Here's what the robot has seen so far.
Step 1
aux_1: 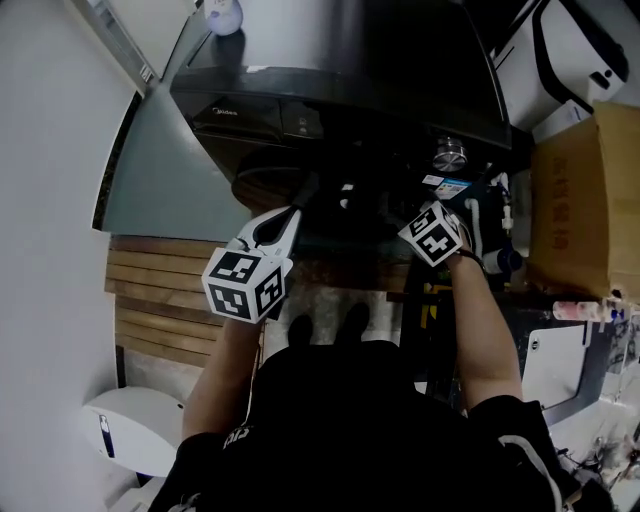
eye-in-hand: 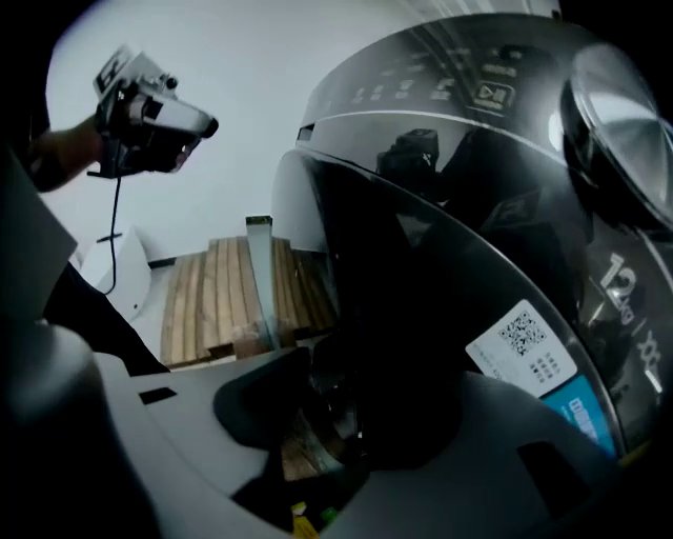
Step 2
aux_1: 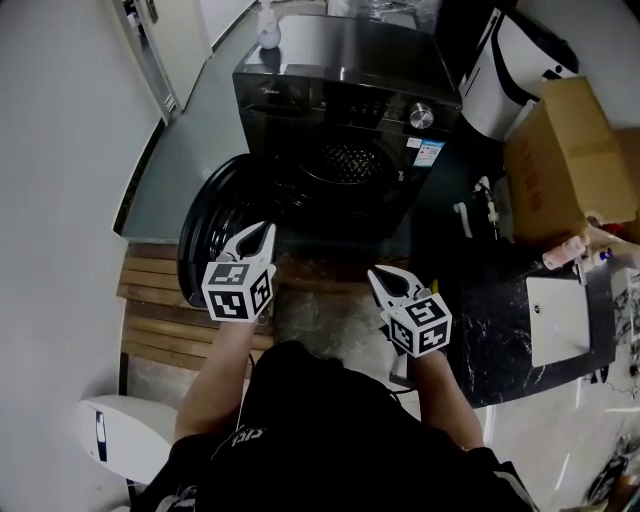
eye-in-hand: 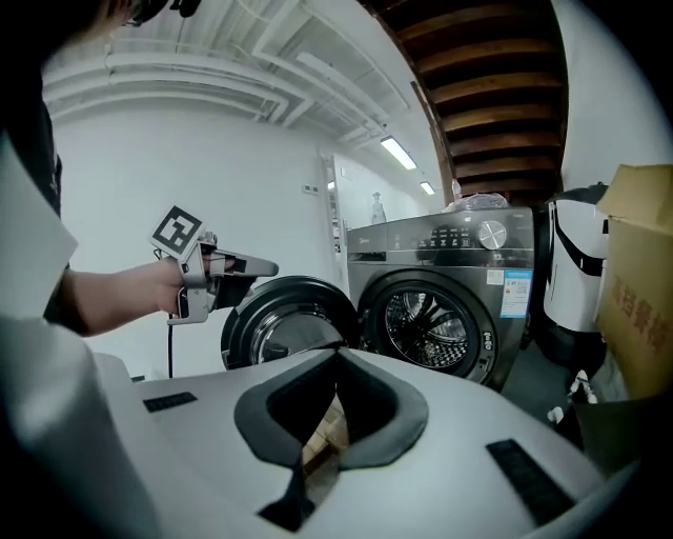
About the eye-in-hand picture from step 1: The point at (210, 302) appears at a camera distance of 78.0 centimetres.
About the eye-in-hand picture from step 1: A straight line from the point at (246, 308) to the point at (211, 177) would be 105.4 centimetres long.
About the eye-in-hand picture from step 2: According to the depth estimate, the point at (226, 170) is 106.2 centimetres from the camera.
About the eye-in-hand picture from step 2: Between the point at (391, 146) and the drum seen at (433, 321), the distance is 241.1 centimetres.
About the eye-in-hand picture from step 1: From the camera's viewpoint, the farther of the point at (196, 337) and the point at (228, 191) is the point at (228, 191).
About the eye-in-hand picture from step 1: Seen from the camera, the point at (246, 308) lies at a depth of 82.3 centimetres.
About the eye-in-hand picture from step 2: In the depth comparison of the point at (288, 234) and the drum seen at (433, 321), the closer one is the drum seen at (433, 321).
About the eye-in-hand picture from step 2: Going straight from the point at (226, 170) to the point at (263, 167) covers 35.2 centimetres.
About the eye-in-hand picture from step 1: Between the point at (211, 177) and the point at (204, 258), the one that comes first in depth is the point at (211, 177).
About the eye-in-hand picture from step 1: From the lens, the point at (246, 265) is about 105.7 centimetres away.
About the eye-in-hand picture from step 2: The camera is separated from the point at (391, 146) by 192.3 centimetres.
